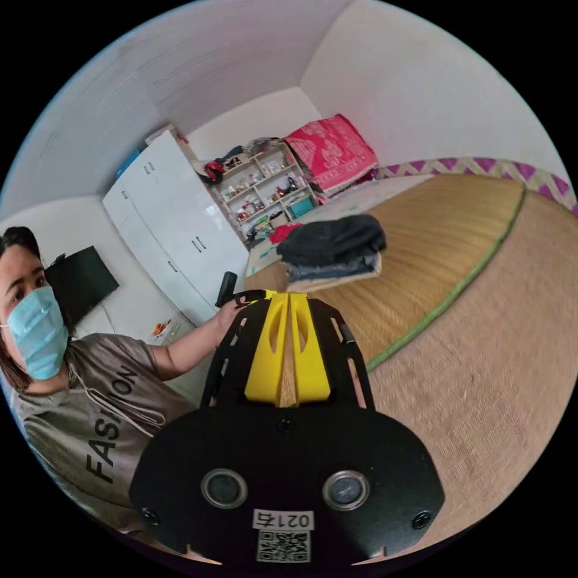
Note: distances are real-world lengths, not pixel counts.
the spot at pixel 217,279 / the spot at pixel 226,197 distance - 1.18 m
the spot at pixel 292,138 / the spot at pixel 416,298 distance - 2.42 m
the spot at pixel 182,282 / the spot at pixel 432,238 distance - 2.37 m
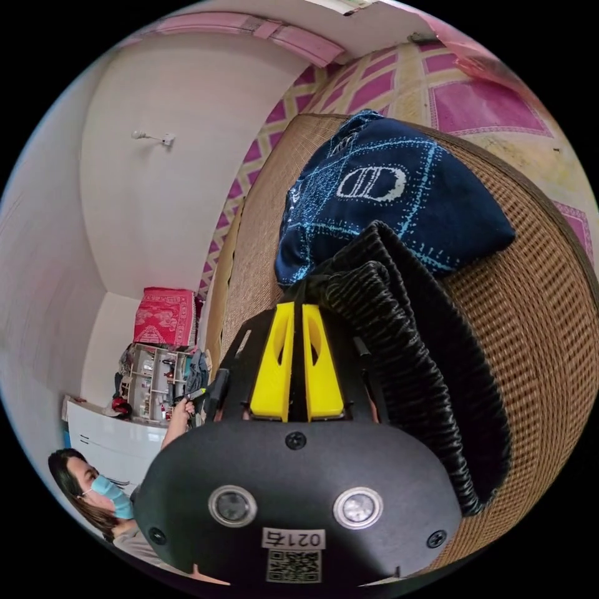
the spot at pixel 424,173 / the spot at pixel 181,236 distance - 2.35 m
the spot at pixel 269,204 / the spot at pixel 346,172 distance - 0.58 m
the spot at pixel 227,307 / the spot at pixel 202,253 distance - 1.62 m
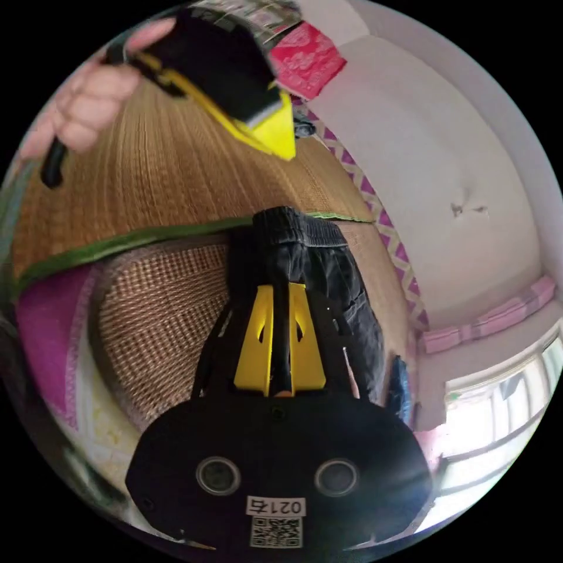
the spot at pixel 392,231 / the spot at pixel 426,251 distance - 0.43 m
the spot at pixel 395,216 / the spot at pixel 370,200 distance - 0.31 m
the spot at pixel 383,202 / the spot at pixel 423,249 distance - 0.66 m
